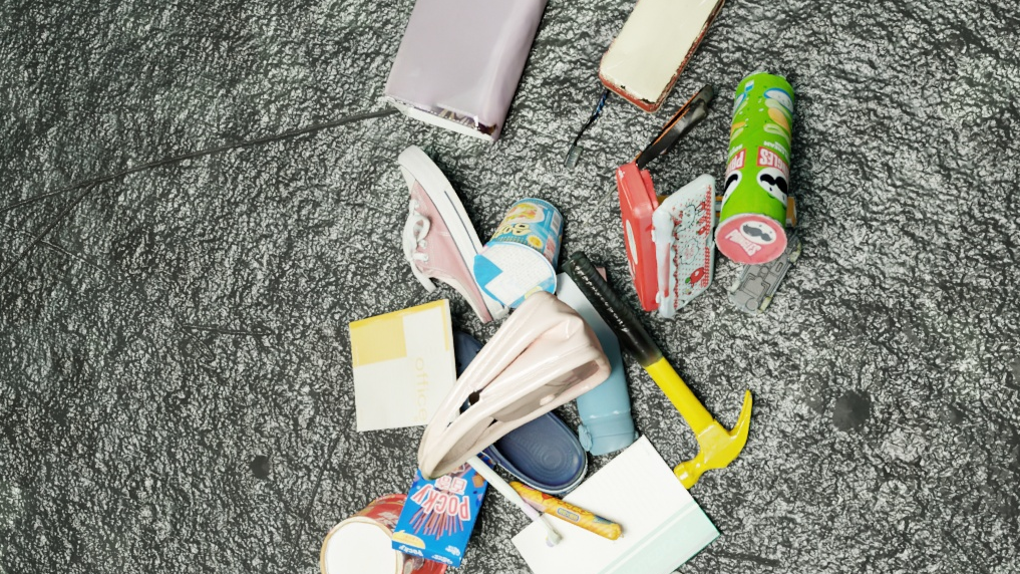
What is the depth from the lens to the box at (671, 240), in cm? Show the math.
Edge pixels: (647, 169), (647, 311)
Real size parallel to the image plane: about 15.7 cm
Apparent size = 311 - 169 = 142 px
Focal length: about 920 px
Distance from the camera = focal length * real size / apparent size = 920 * 15.7 / 142 = 101.7 cm
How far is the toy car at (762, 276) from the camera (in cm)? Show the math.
Edge pixels: (792, 230), (741, 310)
Real size parallel to the image plane: about 11.0 cm
Apparent size = sqrt((792 - 741)^2 + (310 - 230)^2) = 95 px
Distance from the camera = focal length * real size / apparent size = 920 * 11.0 / 95 = 106.5 cm
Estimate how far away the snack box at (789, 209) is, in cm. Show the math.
Edge pixels: (657, 202), (797, 207)
Real size parallel to the image plane: about 16.0 cm
Apparent size = sqrt((797 - 657)^2 + (207 - 202)^2) = 140 px
Distance from the camera = focal length * real size / apparent size = 920 * 16.0 / 140 = 105.1 cm
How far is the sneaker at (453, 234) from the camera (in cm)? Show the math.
Edge pixels: (407, 147), (485, 322)
Real size parallel to the image plane: about 23.5 cm
Apparent size = sqrt((485 - 407)^2 + (322 - 147)^2) = 192 px
Distance from the camera = focal length * real size / apparent size = 920 * 23.5 / 192 = 112.6 cm
